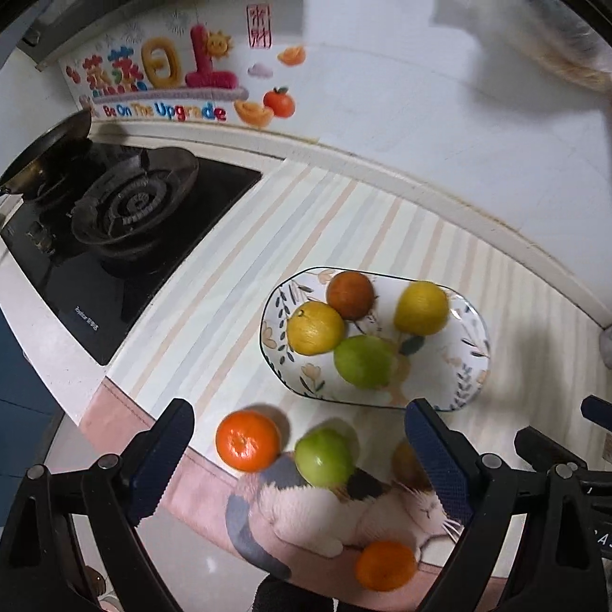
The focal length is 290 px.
Input: Relative to the gas stove @ (x=137, y=200), does the big lemon @ (x=315, y=330) belong to the background or the foreground of the shot?
Output: the foreground
Input: Suppose the photo is turned upside down. Does the brown-orange fruit @ (x=349, y=292) end up nearer the bottom than the gas stove @ (x=137, y=200)?
Output: no
Input: Flicking between left and right images of a stereo camera here, which would appear to jump less: the gas stove @ (x=137, y=200) or the big orange @ (x=247, y=438)?
Output: the gas stove
Input: If the image were rotated a full 360 degrees, which side would the gas stove @ (x=137, y=200) be on, right or left?
Output: left
Input: If the photo is rotated 90 degrees clockwise, which ends up farther right: the gas stove @ (x=137, y=200) or the big lemon @ (x=315, y=330)?
Output: the gas stove
Input: Someone behind the camera is looking at the gas stove @ (x=137, y=200). Which way should they turn their head to see the big lemon @ (x=315, y=330), right or left?
Output: right
